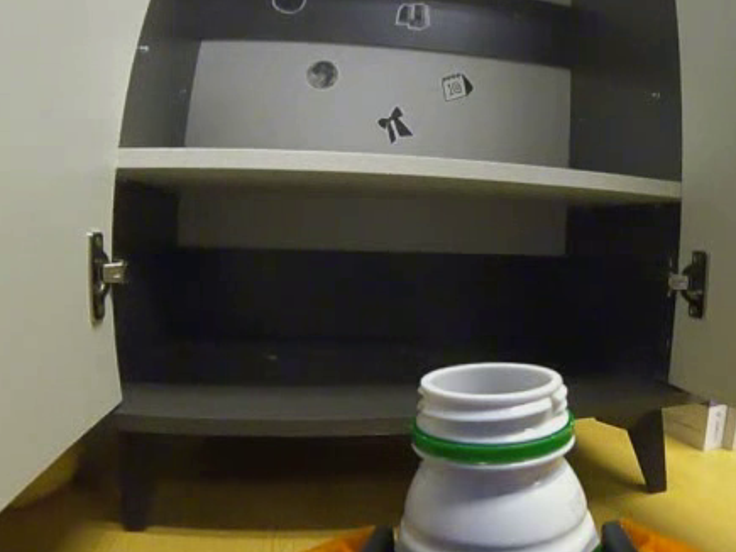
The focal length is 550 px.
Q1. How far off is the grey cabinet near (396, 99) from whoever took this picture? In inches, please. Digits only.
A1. 26.7

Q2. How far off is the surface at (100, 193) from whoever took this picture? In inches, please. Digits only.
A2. 13.7

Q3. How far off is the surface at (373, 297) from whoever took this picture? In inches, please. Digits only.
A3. 25.8

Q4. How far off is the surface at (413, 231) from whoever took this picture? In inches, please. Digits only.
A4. 25.7

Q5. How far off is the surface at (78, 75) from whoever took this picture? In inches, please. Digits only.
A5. 11.1

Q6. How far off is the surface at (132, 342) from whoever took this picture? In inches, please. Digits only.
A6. 17.7

